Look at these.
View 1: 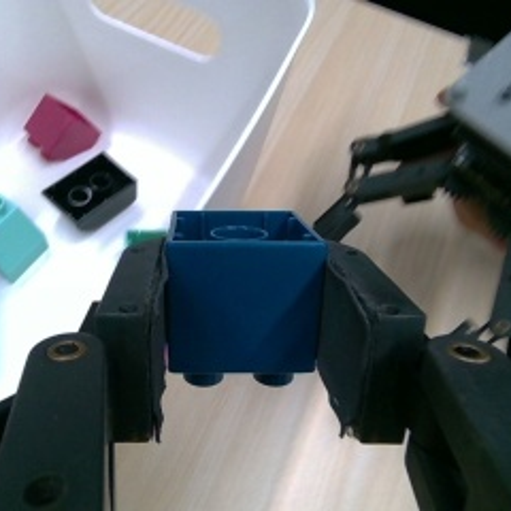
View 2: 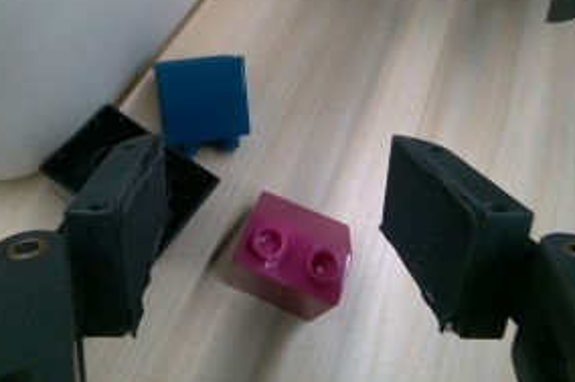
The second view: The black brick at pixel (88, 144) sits 143 mm from the camera.
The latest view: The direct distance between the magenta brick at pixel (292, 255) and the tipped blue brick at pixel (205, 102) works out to 62 mm.
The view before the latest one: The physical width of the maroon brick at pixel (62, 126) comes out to 41 mm.
